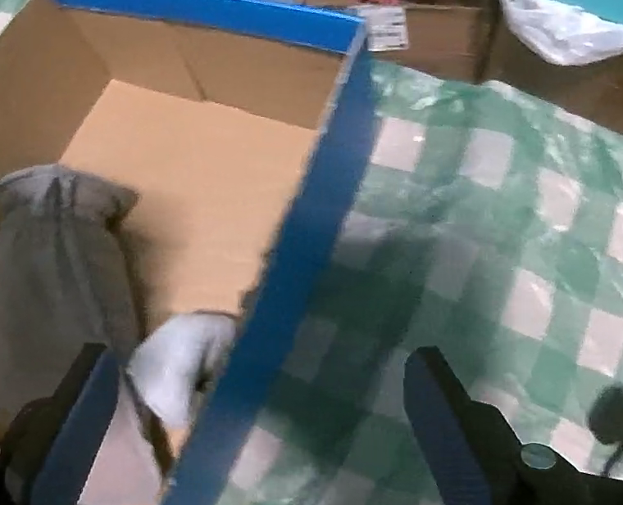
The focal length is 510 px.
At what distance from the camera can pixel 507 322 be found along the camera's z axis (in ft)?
0.87

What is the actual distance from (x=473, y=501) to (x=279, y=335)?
166 mm

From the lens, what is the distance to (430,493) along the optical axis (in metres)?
0.24

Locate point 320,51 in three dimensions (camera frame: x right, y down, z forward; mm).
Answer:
(6, -100, 238)

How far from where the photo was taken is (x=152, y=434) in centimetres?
26.4

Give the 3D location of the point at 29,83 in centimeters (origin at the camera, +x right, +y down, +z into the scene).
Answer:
(-18.9, -11.3, 28.9)

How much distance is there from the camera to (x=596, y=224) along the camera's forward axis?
0.28 m

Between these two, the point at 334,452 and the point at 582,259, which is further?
the point at 582,259

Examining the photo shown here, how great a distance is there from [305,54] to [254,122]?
0.09 meters

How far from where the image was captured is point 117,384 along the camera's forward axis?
0.358 ft

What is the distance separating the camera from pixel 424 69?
2.270 ft

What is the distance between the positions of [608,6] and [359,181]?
1.025ft

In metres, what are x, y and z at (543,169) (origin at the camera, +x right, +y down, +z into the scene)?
(0.142, -0.048, 0.282)

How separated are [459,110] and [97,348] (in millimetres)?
259

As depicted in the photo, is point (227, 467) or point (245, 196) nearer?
point (227, 467)

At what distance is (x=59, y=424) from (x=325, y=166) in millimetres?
155

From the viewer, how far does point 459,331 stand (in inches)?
10.31

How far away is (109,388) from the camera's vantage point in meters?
0.10

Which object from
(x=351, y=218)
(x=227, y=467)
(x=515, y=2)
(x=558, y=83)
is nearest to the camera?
(x=227, y=467)

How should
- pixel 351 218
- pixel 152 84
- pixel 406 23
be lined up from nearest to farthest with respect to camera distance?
pixel 351 218 → pixel 152 84 → pixel 406 23

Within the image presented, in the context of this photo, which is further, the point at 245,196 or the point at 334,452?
the point at 245,196

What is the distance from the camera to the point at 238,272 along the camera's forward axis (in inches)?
11.71

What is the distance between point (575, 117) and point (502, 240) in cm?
9.9
